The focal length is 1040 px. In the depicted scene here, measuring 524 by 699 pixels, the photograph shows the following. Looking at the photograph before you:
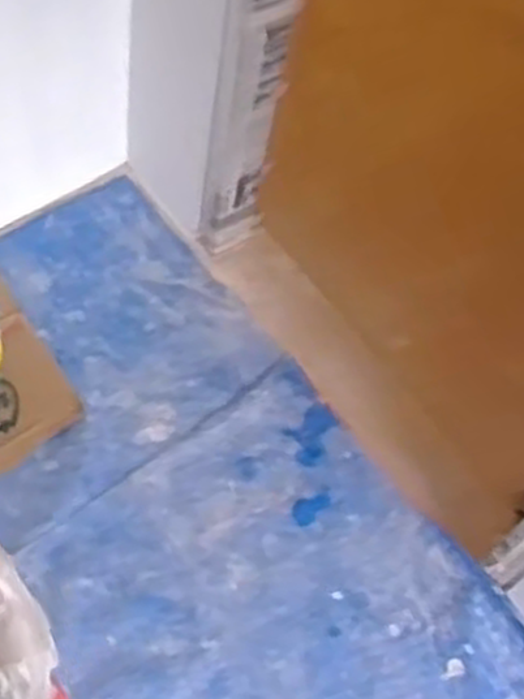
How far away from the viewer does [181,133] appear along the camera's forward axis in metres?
1.78

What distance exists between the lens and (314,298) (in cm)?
187.1

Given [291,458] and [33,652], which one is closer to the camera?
[33,652]

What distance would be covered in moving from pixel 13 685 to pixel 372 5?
6.788ft

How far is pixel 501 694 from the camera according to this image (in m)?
1.52

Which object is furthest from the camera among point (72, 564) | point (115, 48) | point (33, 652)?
point (115, 48)

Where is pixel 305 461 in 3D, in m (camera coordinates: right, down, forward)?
(0.067, 0.178, 1.653)

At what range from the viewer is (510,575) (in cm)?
153.6

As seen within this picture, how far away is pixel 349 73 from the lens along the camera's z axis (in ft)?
7.67

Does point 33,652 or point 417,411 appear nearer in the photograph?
point 33,652

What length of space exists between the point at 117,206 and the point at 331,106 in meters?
0.68

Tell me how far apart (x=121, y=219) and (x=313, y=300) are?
1.224 ft

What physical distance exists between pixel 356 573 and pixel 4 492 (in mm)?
543

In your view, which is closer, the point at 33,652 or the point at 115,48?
the point at 33,652

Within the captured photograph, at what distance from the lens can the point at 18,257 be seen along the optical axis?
5.863ft

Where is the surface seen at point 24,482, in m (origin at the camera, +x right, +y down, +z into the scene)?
(-0.359, 0.201, 1.532)

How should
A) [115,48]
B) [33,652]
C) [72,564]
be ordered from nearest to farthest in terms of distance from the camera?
[33,652] → [72,564] → [115,48]

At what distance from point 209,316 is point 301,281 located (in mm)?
201

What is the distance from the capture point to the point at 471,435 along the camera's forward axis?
1.67 meters

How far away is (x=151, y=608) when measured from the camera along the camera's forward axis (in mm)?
1511

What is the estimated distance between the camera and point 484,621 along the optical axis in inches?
61.46

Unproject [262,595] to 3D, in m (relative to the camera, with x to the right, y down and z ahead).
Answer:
(0.000, 0.368, 1.546)

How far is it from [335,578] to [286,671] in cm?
15.9
